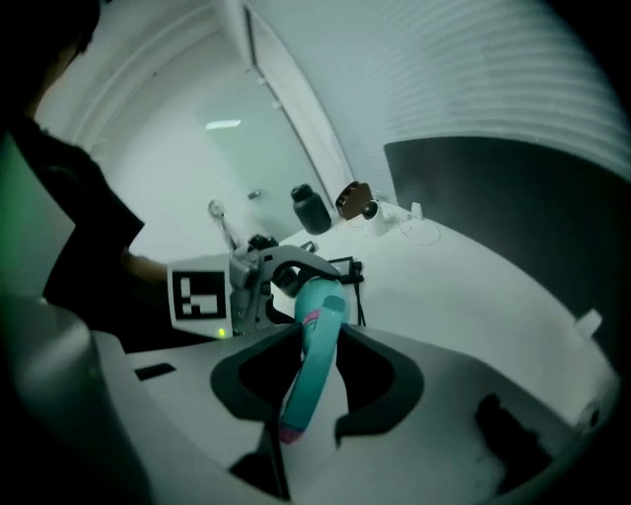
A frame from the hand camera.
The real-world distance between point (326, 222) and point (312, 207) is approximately ten centimetres.
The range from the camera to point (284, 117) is one hundred twenty-four centimetres.
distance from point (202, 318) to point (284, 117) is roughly one hundred eighty-seven centimetres
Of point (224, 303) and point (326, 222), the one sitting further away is point (326, 222).
